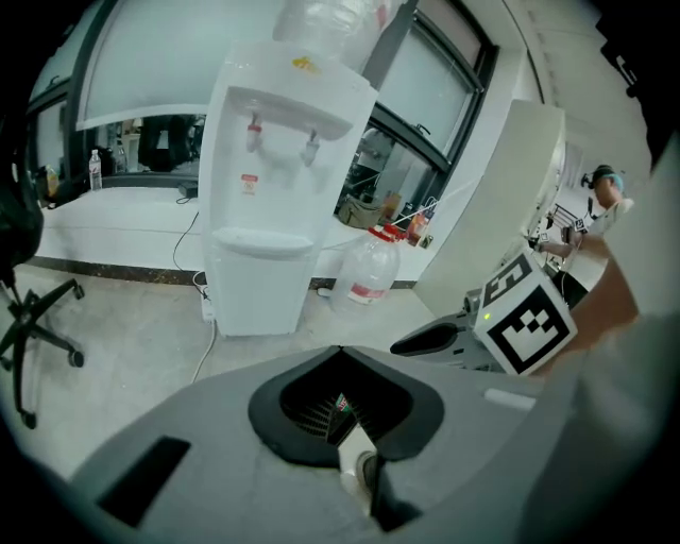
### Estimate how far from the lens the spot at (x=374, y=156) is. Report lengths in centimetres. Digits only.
101

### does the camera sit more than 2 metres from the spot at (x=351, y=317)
No

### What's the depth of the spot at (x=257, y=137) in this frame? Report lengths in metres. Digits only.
0.21

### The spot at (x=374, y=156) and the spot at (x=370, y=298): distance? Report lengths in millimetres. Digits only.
994

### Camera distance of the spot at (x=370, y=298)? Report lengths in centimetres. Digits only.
73

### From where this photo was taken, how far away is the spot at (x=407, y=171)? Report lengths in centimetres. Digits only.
122

